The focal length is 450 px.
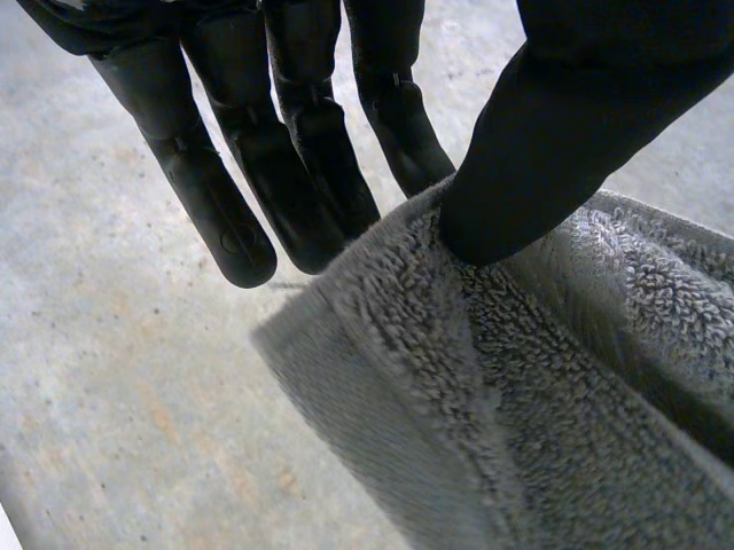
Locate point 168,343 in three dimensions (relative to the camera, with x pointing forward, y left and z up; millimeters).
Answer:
(704, 314, -101)

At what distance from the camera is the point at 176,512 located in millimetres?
620

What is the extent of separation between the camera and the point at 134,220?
775 millimetres

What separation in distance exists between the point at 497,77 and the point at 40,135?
0.91 metres

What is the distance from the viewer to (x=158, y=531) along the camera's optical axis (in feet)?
2.00

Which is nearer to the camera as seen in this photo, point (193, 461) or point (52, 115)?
point (193, 461)

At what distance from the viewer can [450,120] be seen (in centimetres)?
91.1

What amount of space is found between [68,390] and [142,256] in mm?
233

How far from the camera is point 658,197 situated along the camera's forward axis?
881mm

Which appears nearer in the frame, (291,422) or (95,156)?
(291,422)

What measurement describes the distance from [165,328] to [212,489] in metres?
0.26

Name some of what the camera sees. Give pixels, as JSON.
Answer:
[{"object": "grey towel", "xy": [516, 434]}]

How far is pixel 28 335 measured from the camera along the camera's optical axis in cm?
69.1

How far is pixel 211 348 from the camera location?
0.71 metres

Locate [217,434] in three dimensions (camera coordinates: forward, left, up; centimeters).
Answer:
(66.1, 22.2, -23.0)

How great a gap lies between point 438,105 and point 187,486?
0.82 meters

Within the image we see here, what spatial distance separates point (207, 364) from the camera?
69.6 centimetres

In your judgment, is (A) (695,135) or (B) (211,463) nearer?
(B) (211,463)
